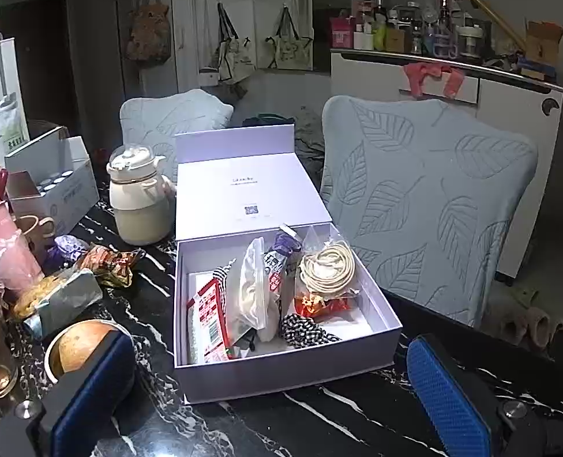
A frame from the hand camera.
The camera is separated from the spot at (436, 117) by 641 mm.
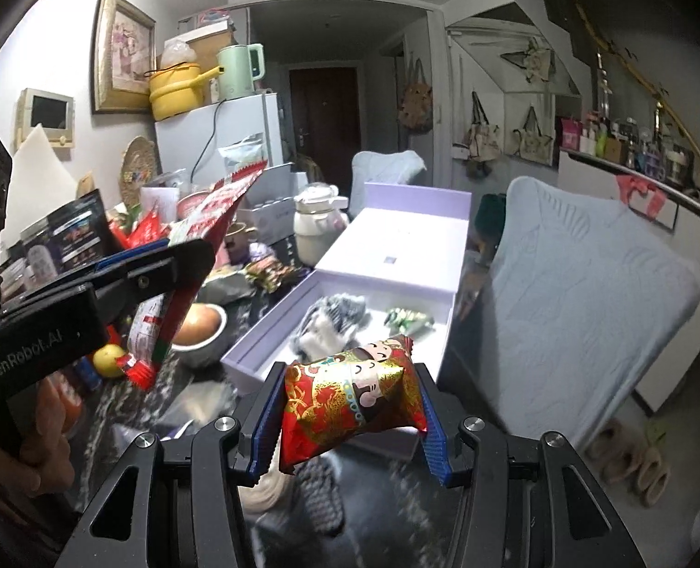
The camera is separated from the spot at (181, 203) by 501 mm.
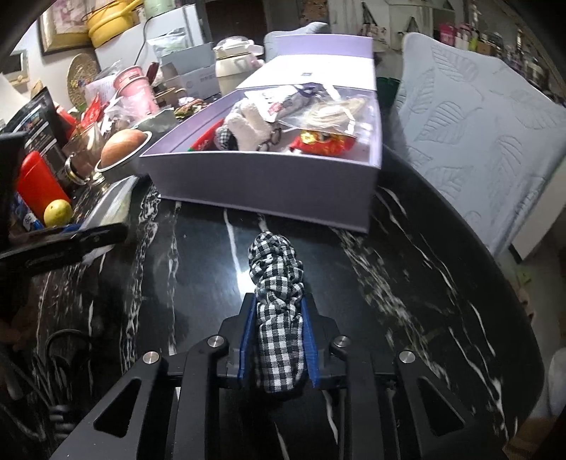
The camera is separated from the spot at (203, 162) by 159 mm.
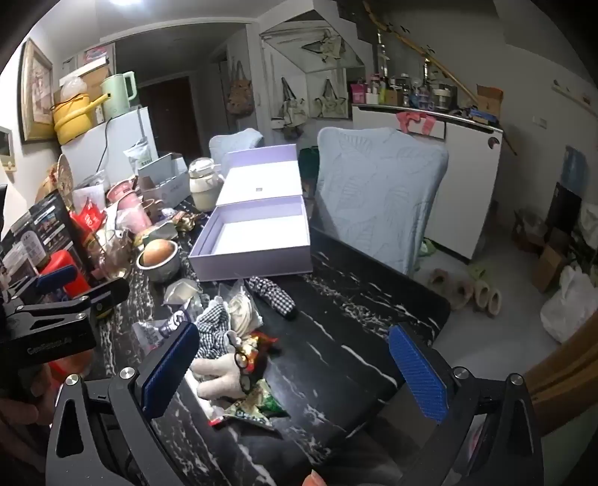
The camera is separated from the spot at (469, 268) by 1309 mm.
